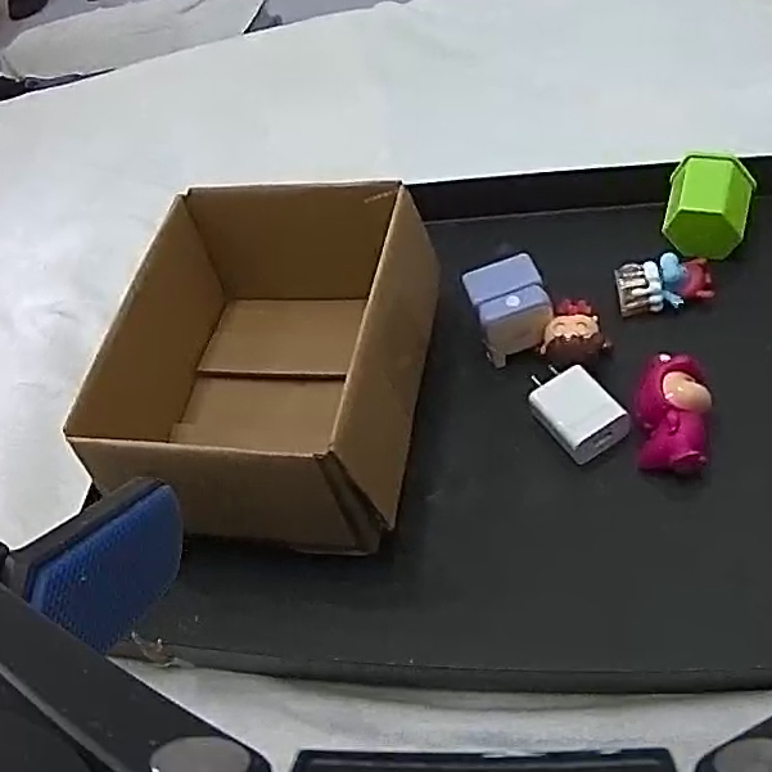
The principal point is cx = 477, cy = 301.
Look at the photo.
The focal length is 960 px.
Determine the 3D coordinates of the pink figurine in the camera frame, defined as x forward, y left, z up, and express them in inches. (18.0, -3.6, -2.8)
Along the camera axes (x forward, y left, z up), how far is the white charger from the camera in each direction? Give signed values in inches. (18.8, -1.8, -3.0)
